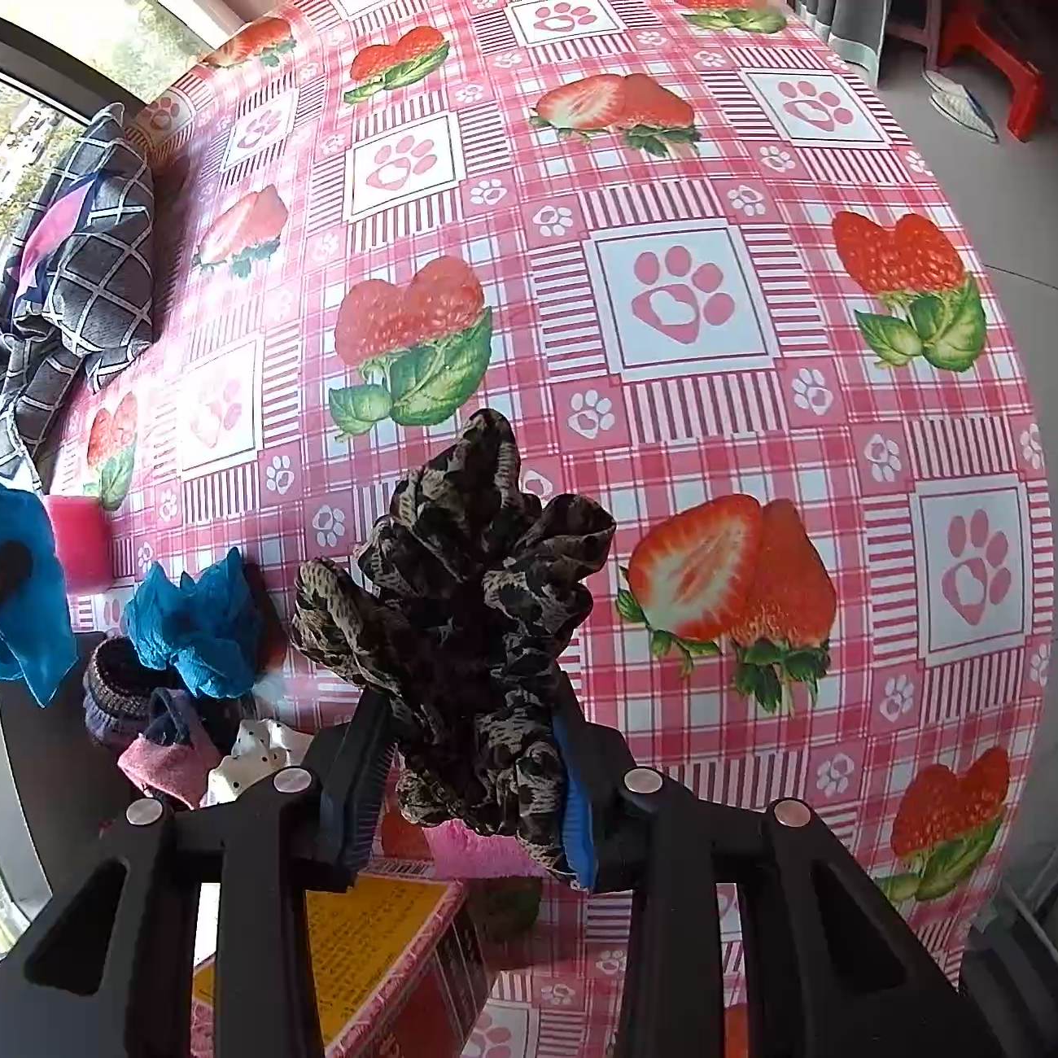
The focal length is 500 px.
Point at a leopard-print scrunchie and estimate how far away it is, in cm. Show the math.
Pixel: (472, 570)
Opposite edges: (292, 623), (565, 648)
Span in the image = √((565 − 292)² + (648 − 623)²) = 274 px
Real span ≈ 6.0 cm
Distance = focal length × real span / span in the image = 500 × 6.0 / 274 = 10.9 cm
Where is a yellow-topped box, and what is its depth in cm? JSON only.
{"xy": [382, 920], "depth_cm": 15.7}
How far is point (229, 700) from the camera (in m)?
0.241
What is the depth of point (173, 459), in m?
0.264
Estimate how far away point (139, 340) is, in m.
0.270
